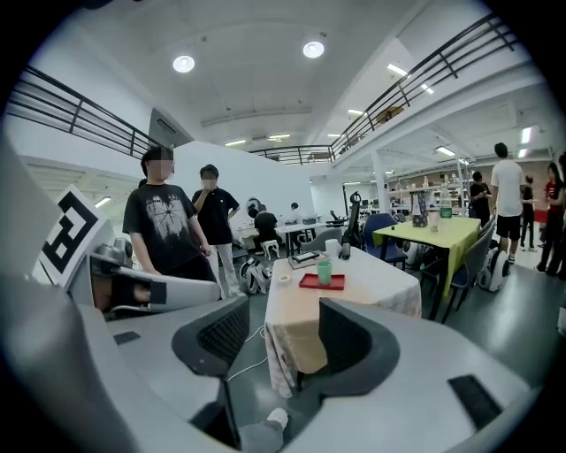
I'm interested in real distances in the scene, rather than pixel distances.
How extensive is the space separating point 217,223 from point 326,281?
1.14m

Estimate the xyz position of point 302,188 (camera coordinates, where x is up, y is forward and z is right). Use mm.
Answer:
(1181, 3522, 526)

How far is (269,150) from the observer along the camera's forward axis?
185.91 inches

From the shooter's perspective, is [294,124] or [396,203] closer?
[396,203]

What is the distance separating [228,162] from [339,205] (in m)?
4.74

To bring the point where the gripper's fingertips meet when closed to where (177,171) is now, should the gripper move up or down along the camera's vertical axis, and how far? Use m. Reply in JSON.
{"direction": "up", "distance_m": 1.564}

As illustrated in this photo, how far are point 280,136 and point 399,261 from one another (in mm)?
5639

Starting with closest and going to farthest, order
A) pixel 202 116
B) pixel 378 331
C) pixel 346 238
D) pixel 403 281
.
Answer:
pixel 378 331, pixel 403 281, pixel 346 238, pixel 202 116

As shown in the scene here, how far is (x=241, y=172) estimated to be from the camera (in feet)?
10.19

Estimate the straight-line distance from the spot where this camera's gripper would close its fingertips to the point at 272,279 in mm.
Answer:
607

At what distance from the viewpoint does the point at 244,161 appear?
10.170ft

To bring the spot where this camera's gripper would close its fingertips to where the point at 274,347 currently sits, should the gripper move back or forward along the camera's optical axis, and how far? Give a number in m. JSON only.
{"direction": "forward", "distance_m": 0.264}

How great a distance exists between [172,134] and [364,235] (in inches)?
241.20

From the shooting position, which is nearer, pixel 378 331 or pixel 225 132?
pixel 378 331

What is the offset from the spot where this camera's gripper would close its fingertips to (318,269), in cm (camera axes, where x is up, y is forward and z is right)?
(-10.7, 43.2, 15.4)

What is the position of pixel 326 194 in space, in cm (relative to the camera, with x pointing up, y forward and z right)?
(162.3, 557.2, 188.5)

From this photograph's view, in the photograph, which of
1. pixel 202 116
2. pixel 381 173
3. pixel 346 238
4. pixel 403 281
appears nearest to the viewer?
pixel 403 281

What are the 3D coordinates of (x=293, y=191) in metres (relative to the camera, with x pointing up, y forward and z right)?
(1.057, 3.457, 0.254)

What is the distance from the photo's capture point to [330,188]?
5565 millimetres

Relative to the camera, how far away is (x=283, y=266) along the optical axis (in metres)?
0.83

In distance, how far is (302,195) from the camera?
350.9 centimetres

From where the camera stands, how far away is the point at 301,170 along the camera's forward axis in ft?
11.59

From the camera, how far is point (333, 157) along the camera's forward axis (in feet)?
15.95

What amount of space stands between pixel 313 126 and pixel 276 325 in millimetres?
6044

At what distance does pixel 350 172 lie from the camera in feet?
16.39

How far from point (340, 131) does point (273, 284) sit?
5.81m

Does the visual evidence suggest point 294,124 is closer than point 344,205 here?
Yes
